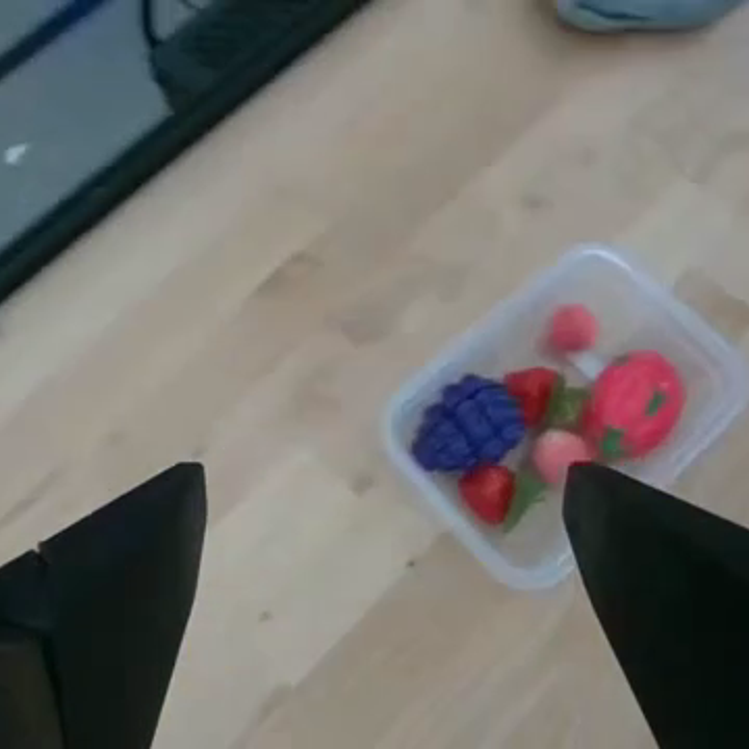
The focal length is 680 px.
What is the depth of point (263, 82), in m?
0.478
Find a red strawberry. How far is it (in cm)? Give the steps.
Position in the image: (487, 481)
Opposite edges: (485, 467), (485, 521)
Span in the image = 521 - 467 = 54 px
Actual span ~ 3.0 cm
Distance = focal length * actual span / span in the image = 680 * 3.0 / 54 = 37.8 cm
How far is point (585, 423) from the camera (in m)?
0.360
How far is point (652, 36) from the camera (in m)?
0.477
